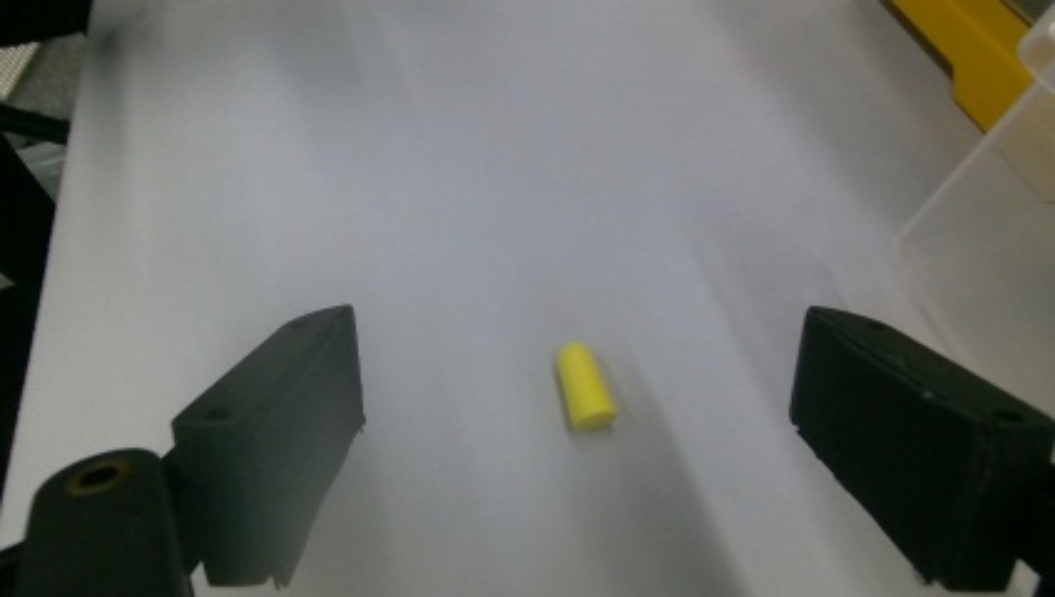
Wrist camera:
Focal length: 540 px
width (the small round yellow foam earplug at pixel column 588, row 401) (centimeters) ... 1.2
